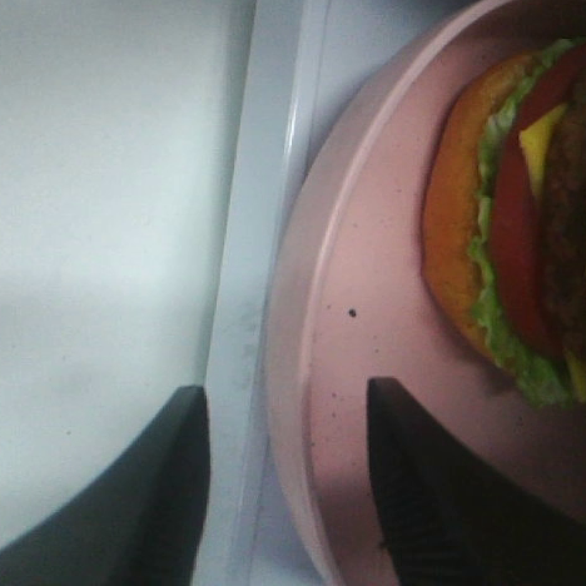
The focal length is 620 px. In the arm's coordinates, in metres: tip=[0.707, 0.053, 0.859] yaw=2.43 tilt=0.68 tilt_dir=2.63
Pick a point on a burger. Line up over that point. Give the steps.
Burger: at (557, 224)
Spot straight below the gripper: (95, 314)
Offset right in the image ≈ 0.089 m
Offset up in the image ≈ 0.030 m
Image right, in the arm's axes = (cos(yaw), sin(yaw)) = (cos(2.43), sin(2.43)) = (-0.757, 0.653)
Image up, in the arm's axes = (-sin(yaw), cos(yaw)) = (-0.653, -0.757)
Move = offset right × image right + offset up × image up = 0.089 × (-0.757, 0.653) + 0.030 × (-0.653, -0.757) = (-0.087, 0.035) m
New position = tip + move = (0.707, 0.053) + (-0.087, 0.035) = (0.620, 0.088) m
Distance to move = √((-0.087)² + 0.035²) = 0.094 m
Already lined up (within 0.02 m)? 0.094 ≥ 0.02, so no
